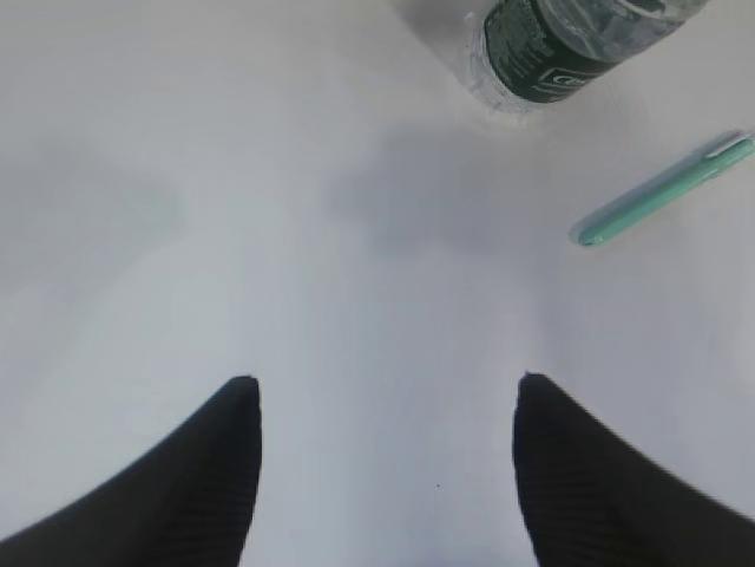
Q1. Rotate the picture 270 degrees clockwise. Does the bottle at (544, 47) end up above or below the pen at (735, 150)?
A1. below

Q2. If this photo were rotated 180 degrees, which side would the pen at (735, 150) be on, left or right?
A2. left

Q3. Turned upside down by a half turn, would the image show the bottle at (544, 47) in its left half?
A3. yes

